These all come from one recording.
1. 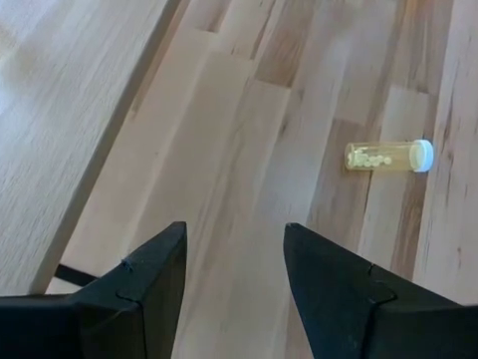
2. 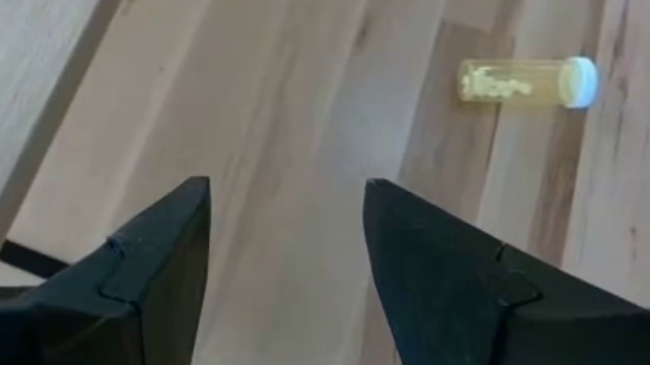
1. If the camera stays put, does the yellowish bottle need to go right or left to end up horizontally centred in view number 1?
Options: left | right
left
